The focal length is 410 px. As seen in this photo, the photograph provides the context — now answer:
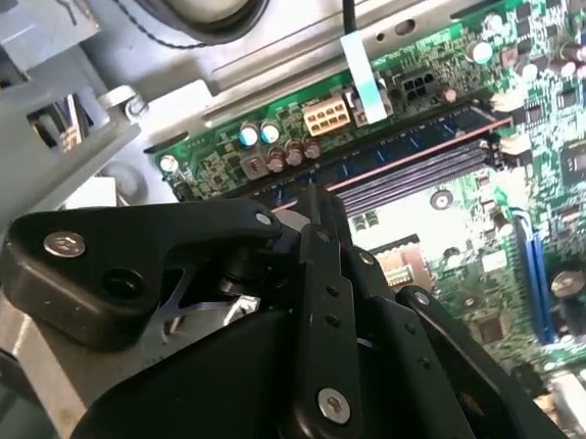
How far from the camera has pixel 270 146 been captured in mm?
188

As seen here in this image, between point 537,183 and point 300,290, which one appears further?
point 537,183

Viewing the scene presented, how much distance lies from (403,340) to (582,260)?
0.201 meters

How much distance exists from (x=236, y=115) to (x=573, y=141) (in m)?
0.163

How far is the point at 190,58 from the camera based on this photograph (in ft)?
0.612

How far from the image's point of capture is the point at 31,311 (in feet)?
0.218

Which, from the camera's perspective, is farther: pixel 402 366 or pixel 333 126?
pixel 333 126

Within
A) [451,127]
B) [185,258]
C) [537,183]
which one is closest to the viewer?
[185,258]

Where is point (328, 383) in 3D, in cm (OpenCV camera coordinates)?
(0.6, 2.7, 6.6)

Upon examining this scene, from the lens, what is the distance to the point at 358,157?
0.577 ft

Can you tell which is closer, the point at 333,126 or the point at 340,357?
the point at 340,357

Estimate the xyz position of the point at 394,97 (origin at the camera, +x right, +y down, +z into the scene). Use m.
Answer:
(0.045, -0.055, 0.179)

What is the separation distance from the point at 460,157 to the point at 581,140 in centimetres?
6.1

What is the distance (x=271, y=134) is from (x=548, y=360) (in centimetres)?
24.3

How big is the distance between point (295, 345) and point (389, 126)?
0.139 meters

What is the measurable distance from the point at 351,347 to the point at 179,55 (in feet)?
0.529

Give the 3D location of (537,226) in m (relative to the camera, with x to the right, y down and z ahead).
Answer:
(0.133, 0.004, 0.215)

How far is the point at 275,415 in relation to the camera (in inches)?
2.55

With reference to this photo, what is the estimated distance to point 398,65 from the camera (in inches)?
6.85

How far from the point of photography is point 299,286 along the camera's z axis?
0.091 m

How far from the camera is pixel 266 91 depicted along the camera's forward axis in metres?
0.189

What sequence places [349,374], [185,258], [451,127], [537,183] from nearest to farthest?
[349,374] → [185,258] → [451,127] → [537,183]

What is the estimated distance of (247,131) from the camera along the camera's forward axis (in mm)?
180
